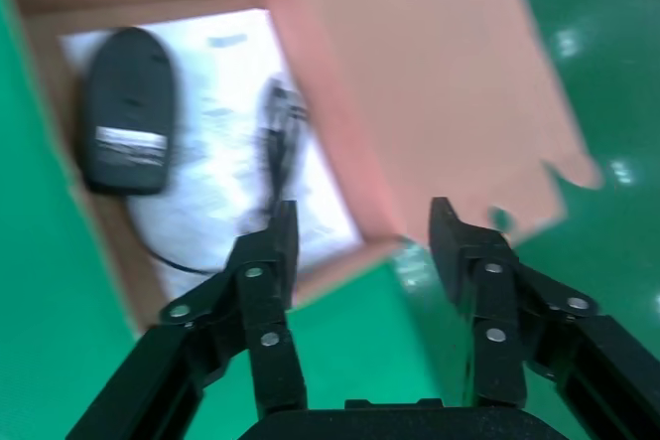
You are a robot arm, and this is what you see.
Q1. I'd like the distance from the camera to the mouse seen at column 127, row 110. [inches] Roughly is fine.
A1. 11in.

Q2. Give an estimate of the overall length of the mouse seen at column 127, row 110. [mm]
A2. 118mm.

